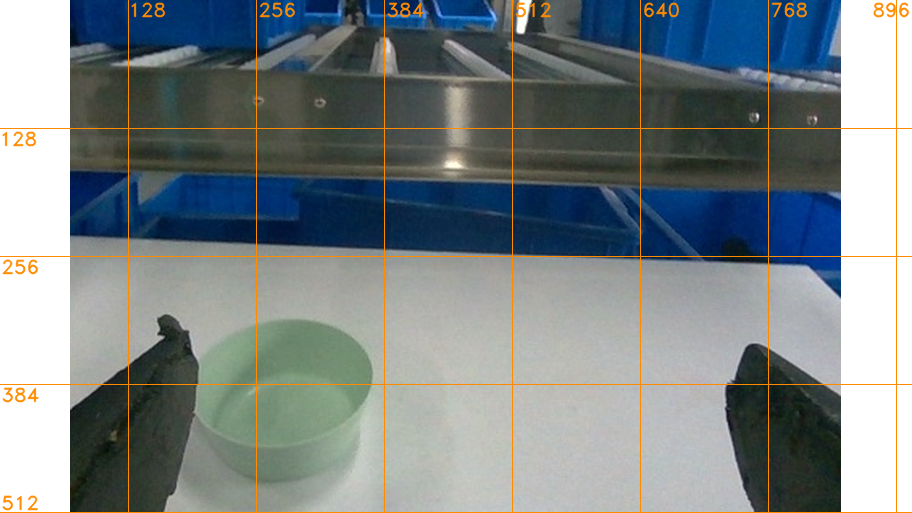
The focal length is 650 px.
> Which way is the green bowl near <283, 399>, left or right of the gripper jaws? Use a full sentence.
Compared with the jaws, the green bowl near <283, 399> is off to the left.
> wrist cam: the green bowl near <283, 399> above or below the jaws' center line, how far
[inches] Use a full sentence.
In tool coordinates, the vertical delta from the gripper's pointing axis to the green bowl near <283, 399> is 10.9 in down.
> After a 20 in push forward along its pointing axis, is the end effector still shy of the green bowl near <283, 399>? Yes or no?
No.
